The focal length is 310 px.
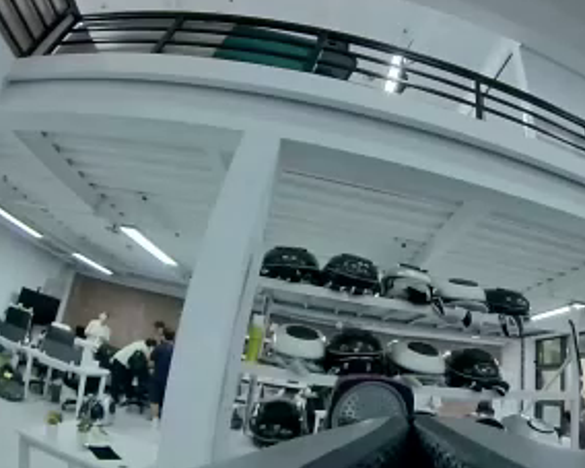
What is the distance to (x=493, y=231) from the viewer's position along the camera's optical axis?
256.1 centimetres

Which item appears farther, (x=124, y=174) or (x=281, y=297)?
(x=124, y=174)

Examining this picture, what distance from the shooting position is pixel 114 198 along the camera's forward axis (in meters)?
3.928

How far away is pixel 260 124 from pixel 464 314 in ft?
5.112

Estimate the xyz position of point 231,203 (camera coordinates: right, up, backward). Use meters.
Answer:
(-0.308, 0.156, -1.655)

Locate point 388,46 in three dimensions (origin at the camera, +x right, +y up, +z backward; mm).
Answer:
(709, 1621, -2404)

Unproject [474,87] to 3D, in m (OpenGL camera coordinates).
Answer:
(1.463, 1.322, -2.261)

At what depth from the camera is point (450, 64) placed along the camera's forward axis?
2348 millimetres

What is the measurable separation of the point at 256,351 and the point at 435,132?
63.98 inches

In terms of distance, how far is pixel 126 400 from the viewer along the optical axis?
556.4 centimetres

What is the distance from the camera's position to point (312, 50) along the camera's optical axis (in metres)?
2.415

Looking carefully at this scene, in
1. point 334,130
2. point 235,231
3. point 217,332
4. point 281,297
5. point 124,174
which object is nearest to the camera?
point 217,332

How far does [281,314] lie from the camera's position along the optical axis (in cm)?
216.6

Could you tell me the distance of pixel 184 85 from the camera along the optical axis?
1.996m

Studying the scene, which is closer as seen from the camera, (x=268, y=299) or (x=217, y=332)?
(x=217, y=332)

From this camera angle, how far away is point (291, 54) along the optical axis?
7.877 ft

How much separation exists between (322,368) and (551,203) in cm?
180.8

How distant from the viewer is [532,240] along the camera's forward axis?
2.477 meters

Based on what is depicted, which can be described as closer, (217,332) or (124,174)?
(217,332)

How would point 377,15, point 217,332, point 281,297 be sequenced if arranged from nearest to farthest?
point 217,332, point 281,297, point 377,15

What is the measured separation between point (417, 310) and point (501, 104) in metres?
2.026

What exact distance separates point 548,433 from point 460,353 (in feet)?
2.529

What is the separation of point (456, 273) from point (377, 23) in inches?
153.13
